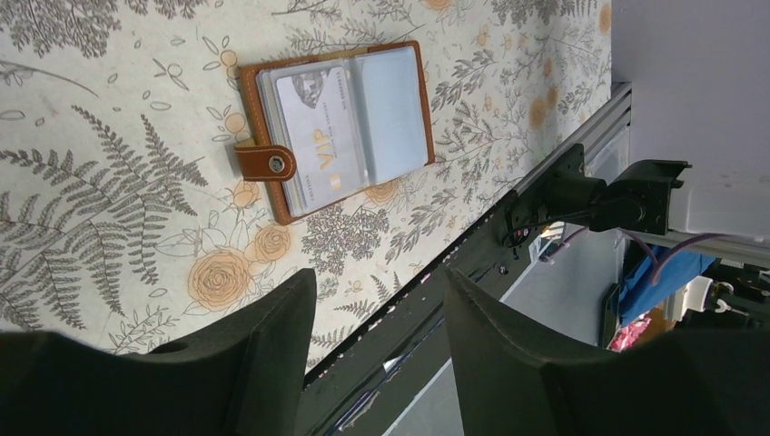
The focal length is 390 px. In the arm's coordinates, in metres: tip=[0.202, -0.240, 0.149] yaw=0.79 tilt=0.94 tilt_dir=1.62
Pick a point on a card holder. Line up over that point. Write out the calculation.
Card holder: pixel (319, 161)
Where the gripper would land: (234, 214)
Offset right in the picture ≈ 0.055 m
Offset up in the picture ≈ 0.031 m
Picture right, in the arm's axes = (cos(yaw), sin(yaw)) = (cos(0.79), sin(0.79)) = (0.704, 0.710)
Picture up, in the arm's axes = (-sin(yaw), cos(yaw)) = (-0.710, 0.704)
Move = offset right × picture right + offset up × picture up = 0.055 × (0.704, 0.710) + 0.031 × (-0.710, 0.704) = (0.017, 0.061) m
Target = tip + move = (0.202, -0.240) + (0.017, 0.061) = (0.219, -0.179) m
Distance to move = √(0.017² + 0.061²) = 0.063 m
Lined up before the move (within 0.02 m)? 0.063 ≥ 0.02, so no
